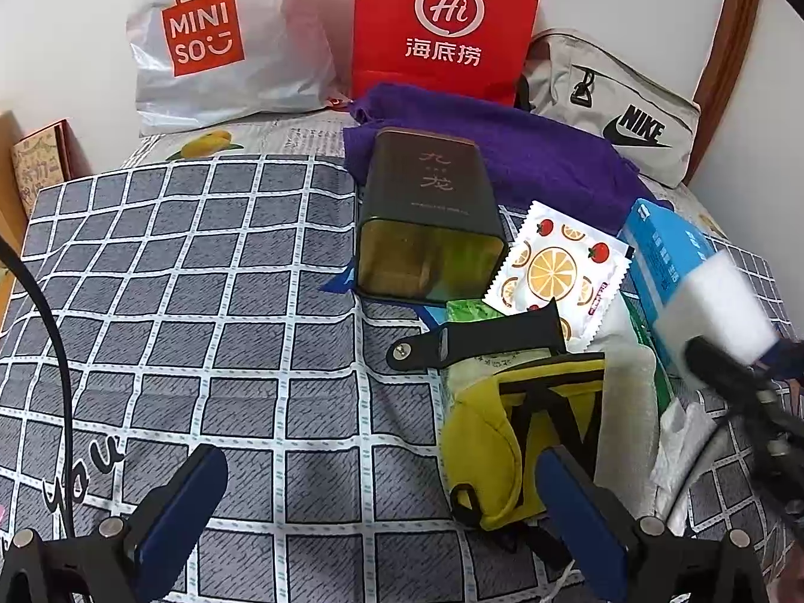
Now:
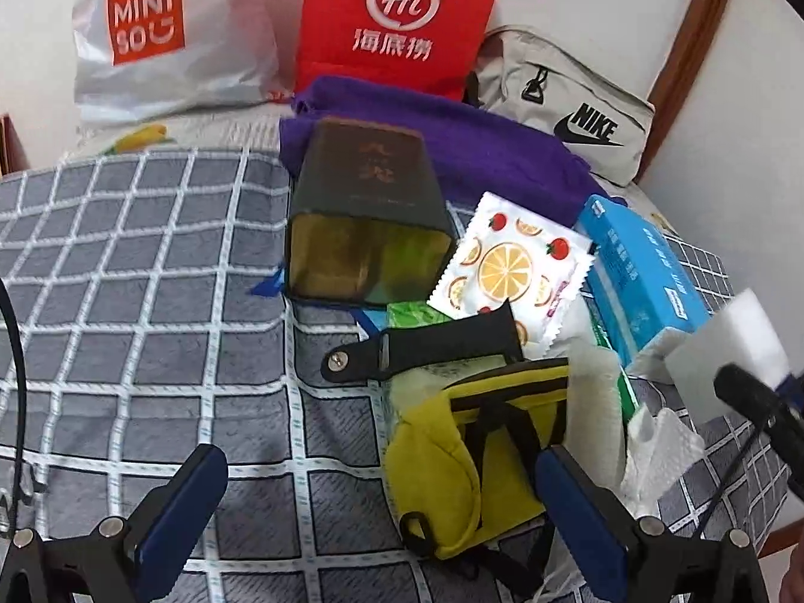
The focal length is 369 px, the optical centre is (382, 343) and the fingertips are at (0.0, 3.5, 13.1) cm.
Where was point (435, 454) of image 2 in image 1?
[484, 431]
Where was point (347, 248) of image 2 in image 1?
[410, 250]
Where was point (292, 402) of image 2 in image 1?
[361, 386]
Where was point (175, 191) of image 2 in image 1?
[247, 195]
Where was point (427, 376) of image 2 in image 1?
[481, 366]
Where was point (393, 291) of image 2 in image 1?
[452, 289]
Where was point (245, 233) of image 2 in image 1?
[316, 234]
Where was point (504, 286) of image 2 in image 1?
[550, 286]
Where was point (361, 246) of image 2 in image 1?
[423, 249]
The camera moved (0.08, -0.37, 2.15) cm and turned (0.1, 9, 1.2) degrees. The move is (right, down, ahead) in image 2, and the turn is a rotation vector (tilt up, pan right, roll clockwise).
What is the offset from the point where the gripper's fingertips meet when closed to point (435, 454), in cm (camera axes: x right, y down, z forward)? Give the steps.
Match in image 1: (484, 431)
Lens distortion: small
Without the rotation = (484, 431) rotated by (-0.1, -9, -1.2) degrees = (426, 428)
Parallax in y = 428 - 454 = -26 px
Pixels from centre = 428 - 343 = 85 px
Depth = (focal length * move down - pixels from centre * move ahead) / parallax = (369 * (-0.37) - 85 * 2.15) / (-26) = (-136.53 - 182.75) / (-26) = -319.28 / (-26) = 12.3 cm
Right of the camera: about 1.9 cm
Down from the camera: about 3.9 cm
Offset = (right, down, depth) - fingertips = (1.9, 3.9, 12.3) - (0.0, 3.5, 13.1) = (1.9, 0.4, -0.8) cm
Between the fingers? yes
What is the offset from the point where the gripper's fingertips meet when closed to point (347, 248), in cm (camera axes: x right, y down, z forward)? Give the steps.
Match in image 1: (410, 250)
Lens distortion: small
Without the rotation = (410, 250) rotated by (-0.1, -9, -1.2) degrees = (350, 251)
Parallax in x = 350 - 347 = 3 px, too small to triangulate
Depth by eye: about 17.0 cm
Right of the camera: about -1.7 cm
Down from the camera: about -4.5 cm
Offset = (right, down, depth) - fingertips = (-1.7, -4.5, 17.0) - (0.0, 3.5, 13.1) = (-1.7, -8.0, 3.9) cm
Between the fingers? no
